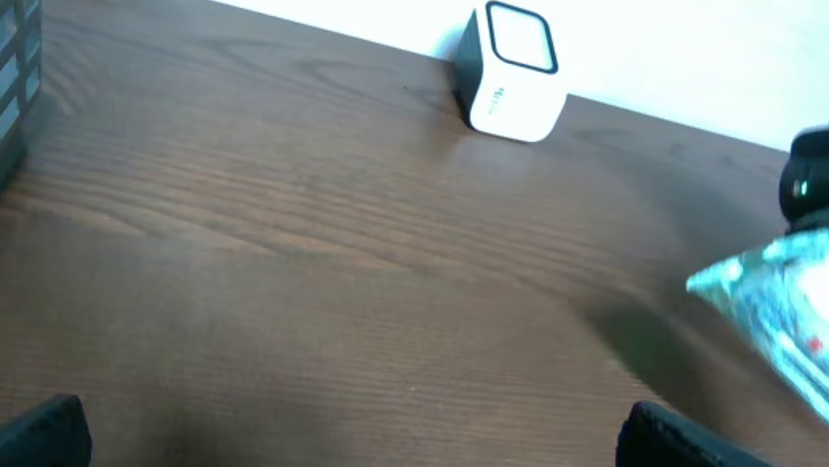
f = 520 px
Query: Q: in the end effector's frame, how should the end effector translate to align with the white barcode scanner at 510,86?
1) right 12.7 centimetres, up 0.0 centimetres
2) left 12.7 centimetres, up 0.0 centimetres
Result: 1
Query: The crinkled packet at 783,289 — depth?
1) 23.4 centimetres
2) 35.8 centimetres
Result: 1
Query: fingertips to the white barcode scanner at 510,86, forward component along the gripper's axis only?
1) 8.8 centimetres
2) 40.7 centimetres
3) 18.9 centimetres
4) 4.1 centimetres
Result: 2
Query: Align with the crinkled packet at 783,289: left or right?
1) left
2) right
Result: 2
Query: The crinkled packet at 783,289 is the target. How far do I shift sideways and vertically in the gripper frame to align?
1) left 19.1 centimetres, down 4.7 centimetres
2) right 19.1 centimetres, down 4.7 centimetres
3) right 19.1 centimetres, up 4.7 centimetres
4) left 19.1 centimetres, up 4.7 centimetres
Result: 2
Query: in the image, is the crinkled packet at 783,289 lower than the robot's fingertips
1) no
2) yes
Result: 1
